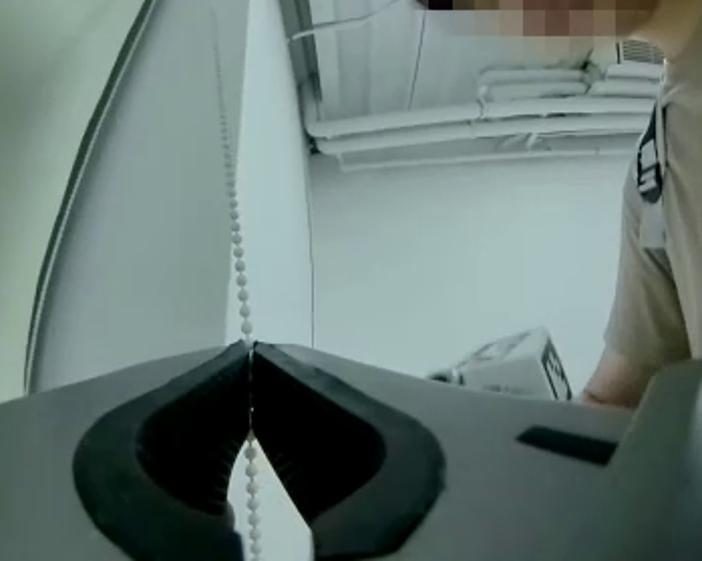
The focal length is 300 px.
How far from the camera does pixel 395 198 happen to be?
6.416 ft

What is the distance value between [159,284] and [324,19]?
1409 millimetres

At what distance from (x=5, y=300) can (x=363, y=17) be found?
1739 millimetres

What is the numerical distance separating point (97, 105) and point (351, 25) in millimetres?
1364

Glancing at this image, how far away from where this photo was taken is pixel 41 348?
0.639 ft

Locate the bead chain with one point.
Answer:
(236, 218)

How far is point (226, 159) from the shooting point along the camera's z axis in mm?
245

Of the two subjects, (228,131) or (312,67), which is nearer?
(228,131)

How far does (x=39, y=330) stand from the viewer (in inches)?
7.79

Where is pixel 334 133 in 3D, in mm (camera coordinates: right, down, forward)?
(-55, -796, 1563)

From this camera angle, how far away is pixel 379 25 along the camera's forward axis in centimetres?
128.3

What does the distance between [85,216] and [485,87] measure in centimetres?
189.8

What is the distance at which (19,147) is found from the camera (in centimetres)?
15.7

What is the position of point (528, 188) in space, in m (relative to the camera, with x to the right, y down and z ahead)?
(1.244, -0.559, 2.042)

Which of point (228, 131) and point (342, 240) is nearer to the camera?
point (228, 131)

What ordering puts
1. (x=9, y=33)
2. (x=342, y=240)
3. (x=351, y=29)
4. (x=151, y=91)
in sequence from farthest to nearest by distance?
(x=342, y=240) → (x=351, y=29) → (x=151, y=91) → (x=9, y=33)

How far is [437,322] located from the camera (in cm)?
180.8

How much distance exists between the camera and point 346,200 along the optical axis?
6.322 feet
